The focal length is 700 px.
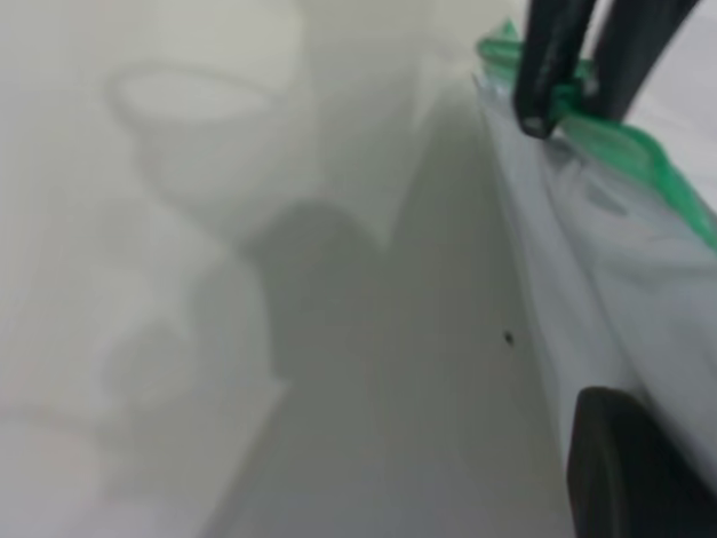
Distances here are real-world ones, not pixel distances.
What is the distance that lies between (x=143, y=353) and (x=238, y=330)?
0.036 m

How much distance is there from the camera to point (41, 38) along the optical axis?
30.0 cm

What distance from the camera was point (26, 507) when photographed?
0.217 metres

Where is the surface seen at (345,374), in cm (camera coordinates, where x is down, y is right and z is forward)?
(4.1, -0.5, 27.2)

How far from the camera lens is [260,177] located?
12.08 inches

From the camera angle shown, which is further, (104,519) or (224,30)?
(224,30)

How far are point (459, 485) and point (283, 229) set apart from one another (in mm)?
127

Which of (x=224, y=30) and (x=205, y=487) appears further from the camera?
(x=224, y=30)

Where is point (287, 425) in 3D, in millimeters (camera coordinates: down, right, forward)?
(57, -26, 255)

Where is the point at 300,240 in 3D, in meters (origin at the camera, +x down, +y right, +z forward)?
(-0.012, -0.025, 0.301)

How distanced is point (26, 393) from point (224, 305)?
0.076m

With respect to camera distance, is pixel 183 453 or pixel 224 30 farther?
pixel 224 30

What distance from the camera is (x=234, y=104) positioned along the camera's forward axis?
12.51 inches

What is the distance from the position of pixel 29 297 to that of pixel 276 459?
10.3 centimetres

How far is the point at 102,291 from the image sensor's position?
26.0 centimetres

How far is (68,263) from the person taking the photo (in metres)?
0.258

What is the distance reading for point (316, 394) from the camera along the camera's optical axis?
10.42 inches

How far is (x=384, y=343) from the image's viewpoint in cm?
28.5

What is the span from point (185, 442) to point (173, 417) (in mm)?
10

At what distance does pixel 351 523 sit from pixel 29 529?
0.333ft

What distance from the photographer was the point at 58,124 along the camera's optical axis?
0.281 metres
